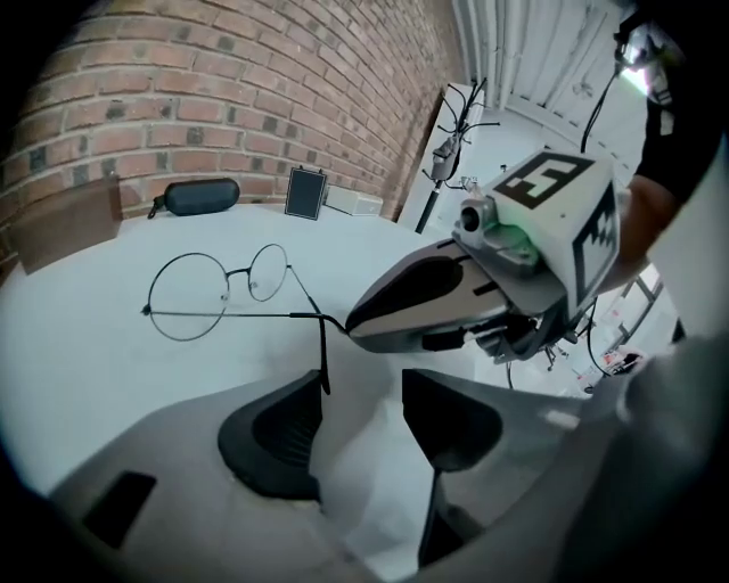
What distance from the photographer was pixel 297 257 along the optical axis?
0.245 m

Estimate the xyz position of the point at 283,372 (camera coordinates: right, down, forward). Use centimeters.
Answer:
(-6.1, 6.4, 11.4)

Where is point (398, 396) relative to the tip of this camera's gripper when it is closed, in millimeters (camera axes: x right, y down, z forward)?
(21, 41, 22)

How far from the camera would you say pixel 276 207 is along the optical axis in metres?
0.433

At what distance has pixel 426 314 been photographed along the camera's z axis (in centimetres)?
9.8

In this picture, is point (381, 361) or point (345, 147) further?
point (345, 147)

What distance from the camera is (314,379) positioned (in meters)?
0.083

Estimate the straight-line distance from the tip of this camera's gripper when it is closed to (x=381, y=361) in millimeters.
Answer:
46

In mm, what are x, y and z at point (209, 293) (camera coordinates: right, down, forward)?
(-155, 6, 137)

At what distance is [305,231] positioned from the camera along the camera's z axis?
13.46 inches

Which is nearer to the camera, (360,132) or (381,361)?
(381,361)

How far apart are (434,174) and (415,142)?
0.431 metres

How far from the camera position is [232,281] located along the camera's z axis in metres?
0.162

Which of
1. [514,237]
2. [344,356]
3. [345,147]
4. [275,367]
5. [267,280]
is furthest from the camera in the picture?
[345,147]

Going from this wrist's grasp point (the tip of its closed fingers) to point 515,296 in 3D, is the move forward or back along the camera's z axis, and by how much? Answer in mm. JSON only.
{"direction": "back", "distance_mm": 40}

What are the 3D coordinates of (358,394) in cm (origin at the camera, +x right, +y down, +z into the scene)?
(-0.5, 8.4, 12.1)

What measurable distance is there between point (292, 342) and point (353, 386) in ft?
0.207

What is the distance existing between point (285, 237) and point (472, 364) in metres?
0.352

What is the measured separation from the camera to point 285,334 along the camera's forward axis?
140 millimetres

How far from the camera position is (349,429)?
98mm

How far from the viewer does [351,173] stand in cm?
71.1

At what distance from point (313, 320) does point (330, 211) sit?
53.1 cm

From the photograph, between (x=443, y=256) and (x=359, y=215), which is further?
(x=359, y=215)

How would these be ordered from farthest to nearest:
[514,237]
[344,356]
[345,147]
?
[345,147] → [344,356] → [514,237]

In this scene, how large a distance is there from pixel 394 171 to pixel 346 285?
3.673ft

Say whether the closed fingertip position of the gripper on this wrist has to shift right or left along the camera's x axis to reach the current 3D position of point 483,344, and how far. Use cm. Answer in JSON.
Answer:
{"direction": "right", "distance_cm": 8.7}

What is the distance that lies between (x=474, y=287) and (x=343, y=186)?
796 mm
